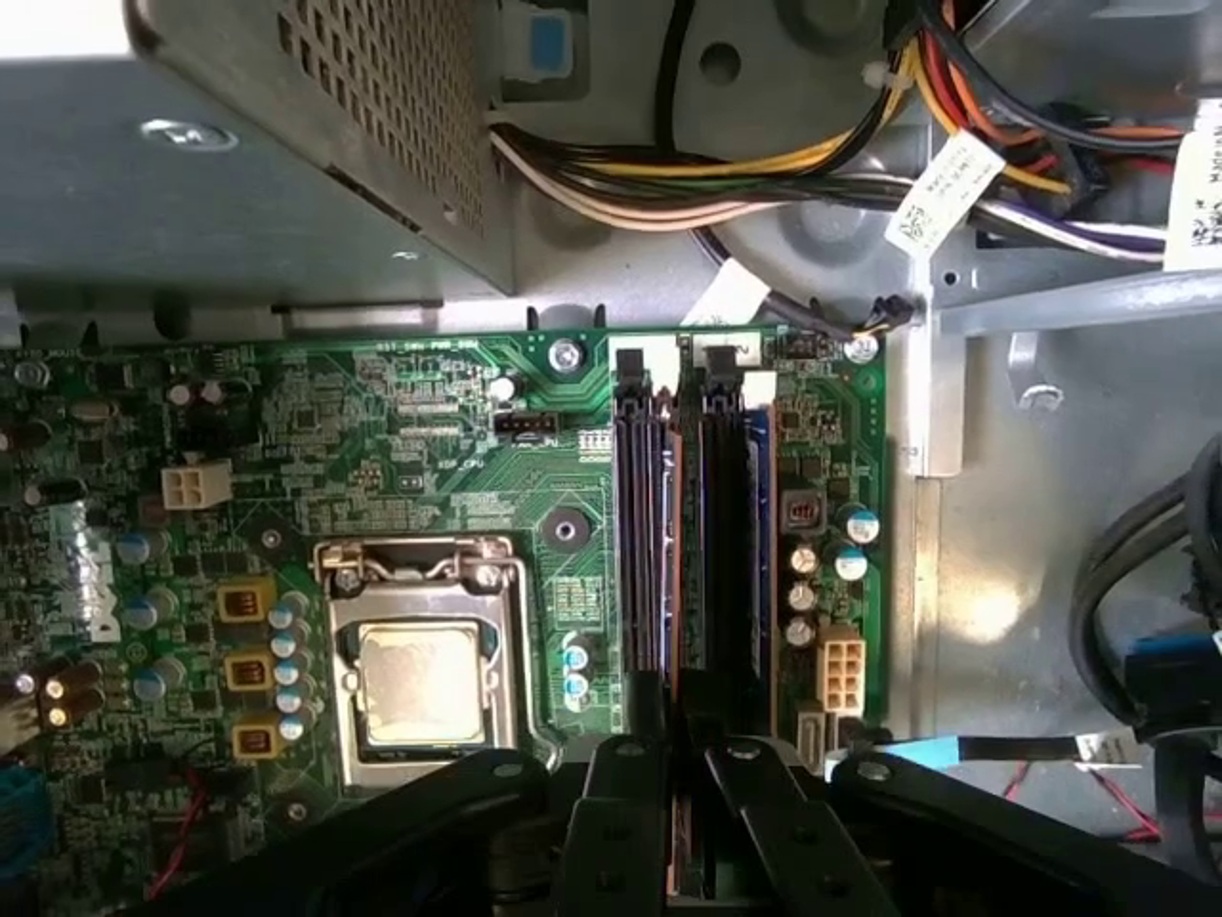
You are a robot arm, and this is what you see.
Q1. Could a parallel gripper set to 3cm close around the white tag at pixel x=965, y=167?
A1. Yes.

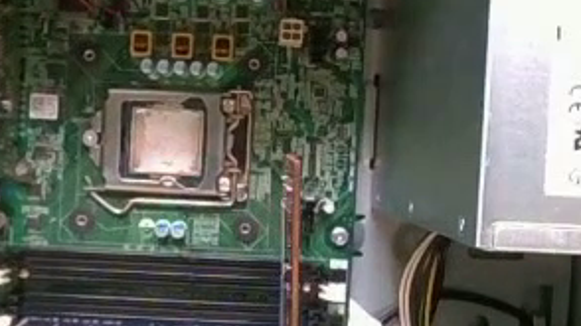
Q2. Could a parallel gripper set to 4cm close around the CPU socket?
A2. No.

